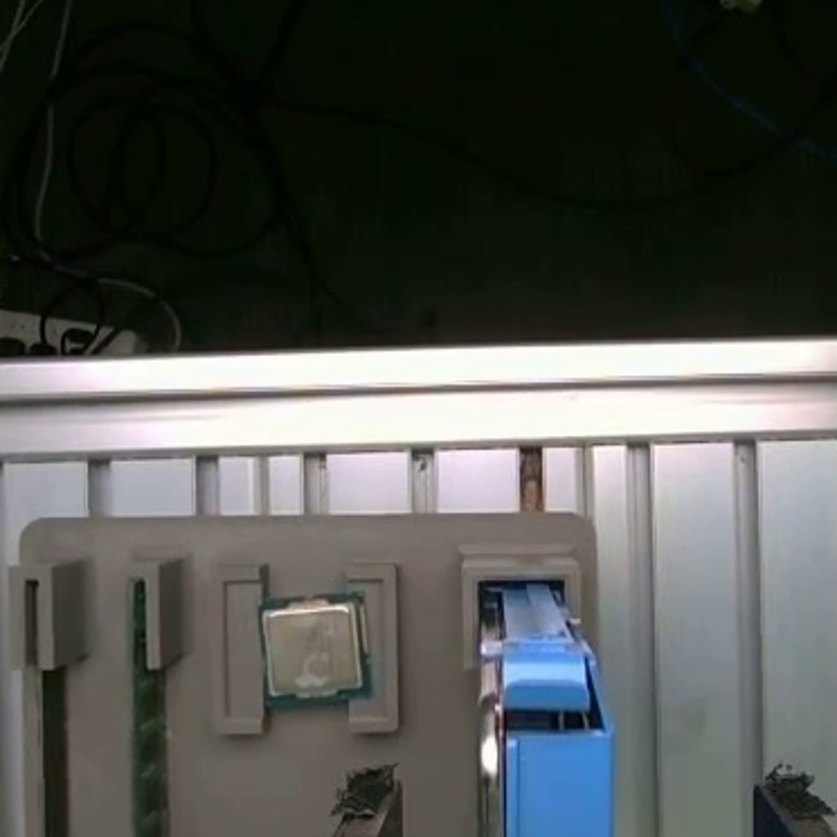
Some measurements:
Operator: Would the disk lead if the disk and the processor chip near (313, 646) got reeled in toward the camera together?
Robot: Yes
Operator: Going straight to the disk from the processor chip near (313, 646), does the wrist move toward the image's left or right side?
Robot: Right
Operator: Using a camera frame where z increases straight out from the lens, is the z value of the processor chip near (313, 646) smaller than that of the disk?
Robot: No
Operator: If the image were rotated by 180 degrees, would the processor chip near (313, 646) lie to the left or right of the disk?
Robot: Right
Operator: Someone sees this photo reflected in a mirror. Which half, right or left, should they look at to find the part of the grey holder tray near (244, 570)?
Robot: Right
Operator: From which side should air be blown at the grey holder tray near (244, 570) to move it away from the photo's middle, right or left?
Robot: Right
